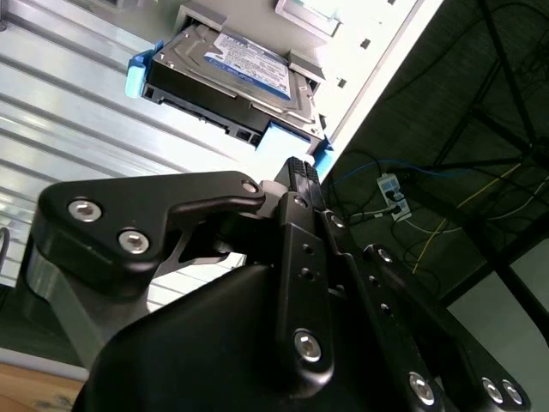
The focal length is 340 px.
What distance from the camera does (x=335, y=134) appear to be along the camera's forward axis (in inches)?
14.24

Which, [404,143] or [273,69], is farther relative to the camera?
[404,143]

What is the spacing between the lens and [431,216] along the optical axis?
144.9cm

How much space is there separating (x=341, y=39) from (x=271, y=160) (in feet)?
0.548

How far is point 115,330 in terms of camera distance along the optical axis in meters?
0.065

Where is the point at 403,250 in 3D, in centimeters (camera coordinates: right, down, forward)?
(60.1, 21.2, 156.1)

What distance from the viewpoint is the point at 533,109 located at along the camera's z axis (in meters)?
1.186

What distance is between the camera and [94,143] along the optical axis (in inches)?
14.30

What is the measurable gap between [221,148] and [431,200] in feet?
4.071

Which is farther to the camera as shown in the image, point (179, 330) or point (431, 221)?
point (431, 221)

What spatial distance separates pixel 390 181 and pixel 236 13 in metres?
1.180

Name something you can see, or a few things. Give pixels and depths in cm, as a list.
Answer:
- disk (232, 69): 20.9 cm

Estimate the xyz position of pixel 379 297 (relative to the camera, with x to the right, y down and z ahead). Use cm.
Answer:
(2.8, 2.4, 8.9)

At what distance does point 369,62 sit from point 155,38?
0.197m

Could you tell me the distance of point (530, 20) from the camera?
3.393 feet

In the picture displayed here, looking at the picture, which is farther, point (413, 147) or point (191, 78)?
point (413, 147)

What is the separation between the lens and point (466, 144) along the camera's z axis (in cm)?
125.3

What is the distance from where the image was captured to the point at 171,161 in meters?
0.377
